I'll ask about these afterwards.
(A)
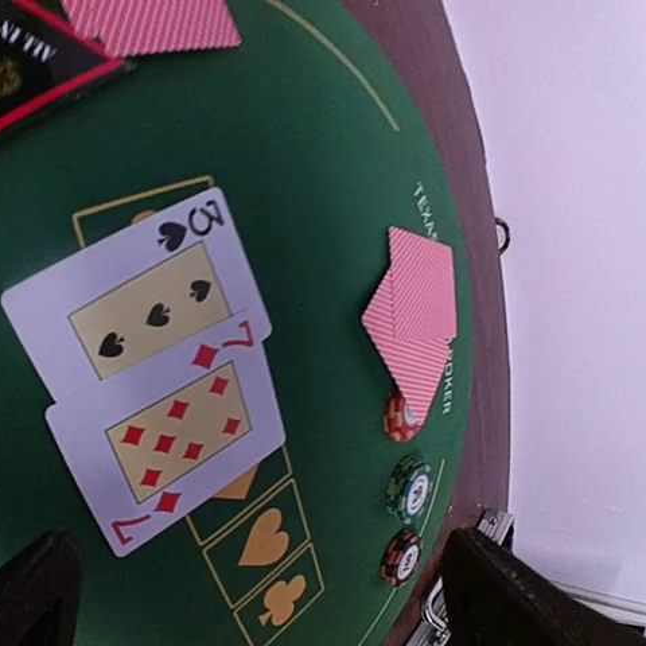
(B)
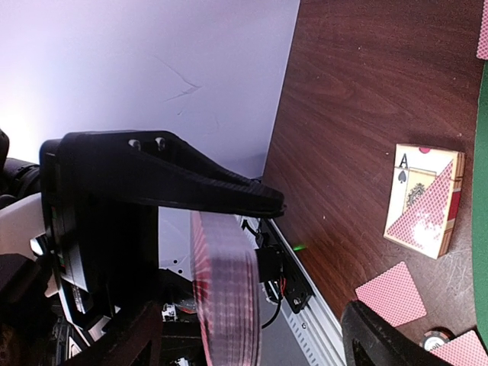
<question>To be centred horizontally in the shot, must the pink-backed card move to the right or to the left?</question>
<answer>Left.</answer>
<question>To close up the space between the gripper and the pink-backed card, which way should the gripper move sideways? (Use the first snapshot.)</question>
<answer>Left.</answer>
